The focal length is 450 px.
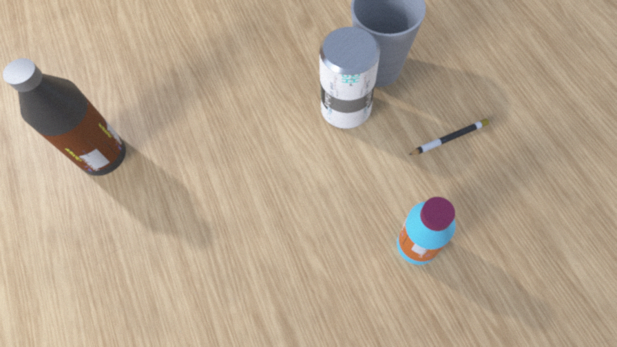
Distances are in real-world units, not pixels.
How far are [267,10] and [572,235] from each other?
1.664ft

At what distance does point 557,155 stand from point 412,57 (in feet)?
0.74

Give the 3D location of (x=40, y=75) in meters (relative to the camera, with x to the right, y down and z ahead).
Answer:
(-0.260, -0.095, 0.441)

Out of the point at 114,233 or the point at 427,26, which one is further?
the point at 427,26

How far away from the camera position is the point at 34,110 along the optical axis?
454 millimetres

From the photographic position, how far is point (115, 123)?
60.8 centimetres

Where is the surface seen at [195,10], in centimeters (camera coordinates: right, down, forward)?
(-17.0, -24.6, 68.6)

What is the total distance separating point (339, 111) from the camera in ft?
1.80

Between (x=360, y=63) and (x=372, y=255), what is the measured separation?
0.21 metres

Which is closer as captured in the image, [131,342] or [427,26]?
[131,342]

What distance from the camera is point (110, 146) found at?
550 millimetres

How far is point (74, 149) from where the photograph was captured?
512 mm

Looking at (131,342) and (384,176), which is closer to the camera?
(131,342)

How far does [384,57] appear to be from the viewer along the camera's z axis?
1.793ft

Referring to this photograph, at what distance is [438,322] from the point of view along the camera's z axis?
487 mm

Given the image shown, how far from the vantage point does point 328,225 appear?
1.760ft

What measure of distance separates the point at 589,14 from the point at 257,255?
0.58 metres
